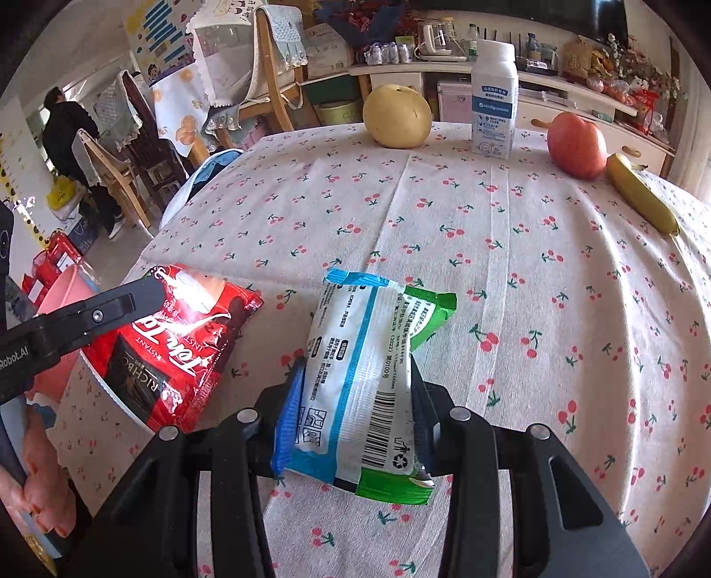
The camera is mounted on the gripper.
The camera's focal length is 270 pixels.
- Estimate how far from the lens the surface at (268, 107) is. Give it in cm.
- 104.3 cm
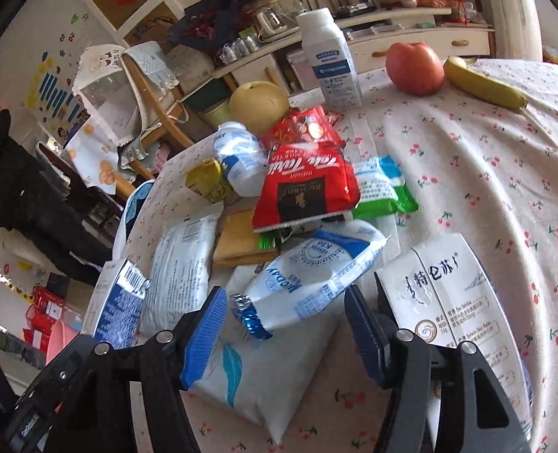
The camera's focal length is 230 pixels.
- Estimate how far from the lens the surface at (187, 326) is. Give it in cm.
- 8.1 cm
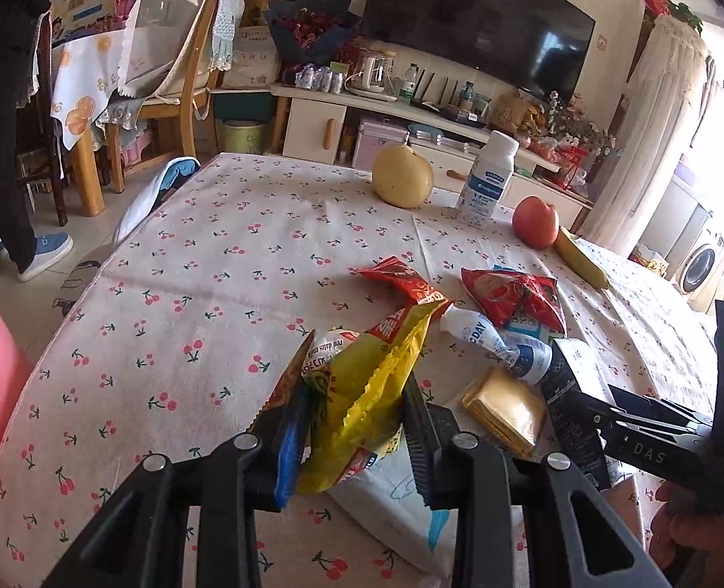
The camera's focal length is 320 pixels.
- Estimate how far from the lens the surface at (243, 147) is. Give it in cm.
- 130.9 cm
